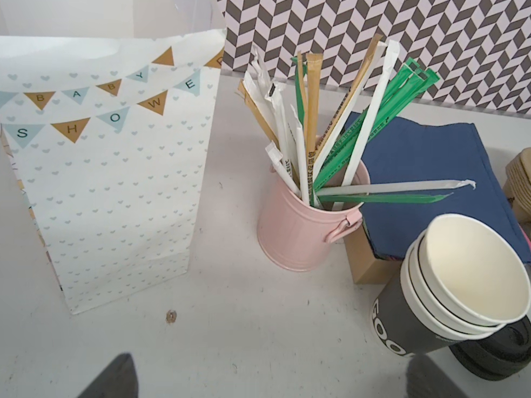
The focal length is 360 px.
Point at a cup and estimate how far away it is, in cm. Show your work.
Location: (298, 231)
Endpoints: (260, 216), (338, 240)
Size in pixels = √((338 − 260)² + (240 − 216)²) = 82 px
Physical size ≈ 8.4 cm
Depth = focal length × physical size / size in pixels = 360 × 8.4 / 82 = 36.9 cm
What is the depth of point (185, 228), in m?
0.32
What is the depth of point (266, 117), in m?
0.29
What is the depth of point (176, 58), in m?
0.19
